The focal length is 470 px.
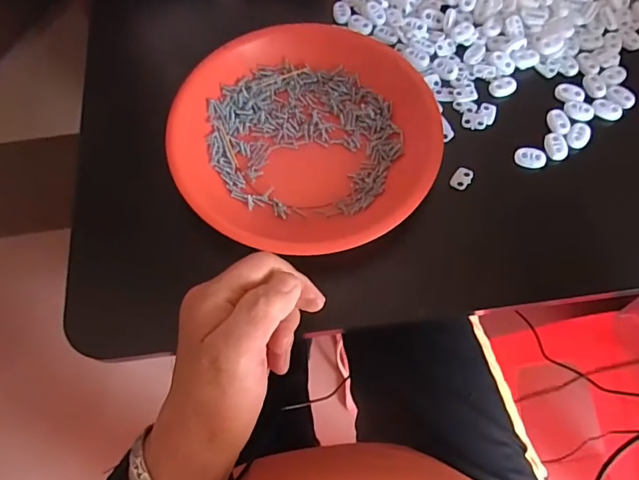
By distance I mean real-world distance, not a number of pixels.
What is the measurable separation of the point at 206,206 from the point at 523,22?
1.008 feet

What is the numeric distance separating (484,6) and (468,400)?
333 mm

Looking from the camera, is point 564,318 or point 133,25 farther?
point 564,318

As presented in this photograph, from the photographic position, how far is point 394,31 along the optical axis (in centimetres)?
40.2

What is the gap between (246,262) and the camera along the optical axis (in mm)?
256

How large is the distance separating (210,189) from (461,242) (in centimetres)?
28.8

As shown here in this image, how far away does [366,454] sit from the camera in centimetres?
37.5

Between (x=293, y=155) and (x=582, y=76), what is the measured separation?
25.1cm

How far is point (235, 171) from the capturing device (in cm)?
35.0

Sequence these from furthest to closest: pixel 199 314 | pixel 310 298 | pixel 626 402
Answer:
pixel 626 402, pixel 310 298, pixel 199 314

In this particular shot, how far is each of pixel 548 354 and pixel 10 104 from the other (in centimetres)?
169.3

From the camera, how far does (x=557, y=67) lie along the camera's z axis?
1.281ft

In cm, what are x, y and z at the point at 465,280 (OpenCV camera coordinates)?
(15.8, 4.4, 50.5)

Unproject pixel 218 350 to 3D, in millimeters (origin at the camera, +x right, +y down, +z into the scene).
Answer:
(-47, 52, 218)

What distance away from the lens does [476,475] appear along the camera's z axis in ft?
1.184

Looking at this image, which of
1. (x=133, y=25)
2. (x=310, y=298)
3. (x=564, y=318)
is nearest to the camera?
(x=310, y=298)

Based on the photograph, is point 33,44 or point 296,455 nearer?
point 296,455

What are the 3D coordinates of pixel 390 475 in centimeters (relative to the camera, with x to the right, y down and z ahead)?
(5.3, 17.5, 34.9)

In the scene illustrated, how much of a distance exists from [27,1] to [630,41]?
5.069ft

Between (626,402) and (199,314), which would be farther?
(626,402)

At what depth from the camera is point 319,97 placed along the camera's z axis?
376mm

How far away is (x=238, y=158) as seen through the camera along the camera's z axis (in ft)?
1.166

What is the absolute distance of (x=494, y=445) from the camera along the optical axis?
0.371 metres
